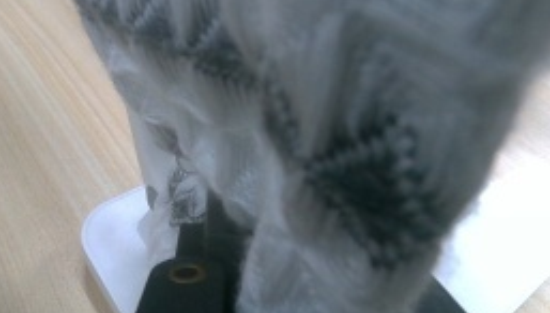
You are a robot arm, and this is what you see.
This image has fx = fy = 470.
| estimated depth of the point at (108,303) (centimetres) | 16.8 |
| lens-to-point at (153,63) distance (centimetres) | 6.5 |
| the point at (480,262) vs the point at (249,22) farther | point at (480,262) |
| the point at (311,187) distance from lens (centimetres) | 5.3 |
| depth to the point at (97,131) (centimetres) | 22.3 |
